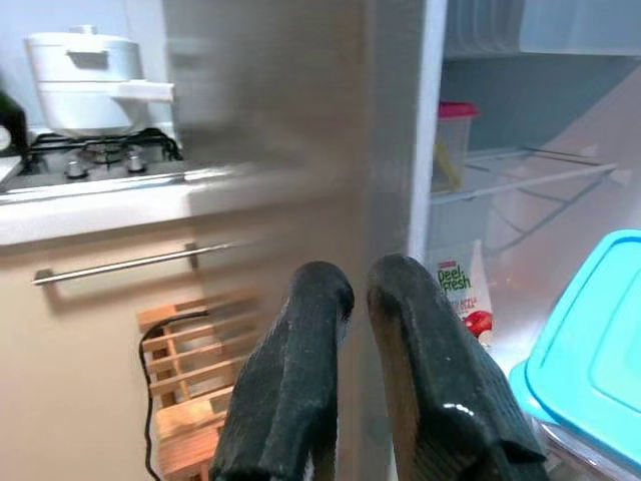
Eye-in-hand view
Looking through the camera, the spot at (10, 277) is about 18.8 inches away.
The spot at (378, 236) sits 6.4 inches from the camera.
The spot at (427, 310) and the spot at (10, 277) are 22.2 inches apart.
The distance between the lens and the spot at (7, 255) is 18.4 inches.
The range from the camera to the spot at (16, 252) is 18.5 inches.
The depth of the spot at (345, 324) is 3.5 inches.
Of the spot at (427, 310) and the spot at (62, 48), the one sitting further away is the spot at (62, 48).
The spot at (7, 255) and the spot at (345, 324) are 20.9 inches apart.
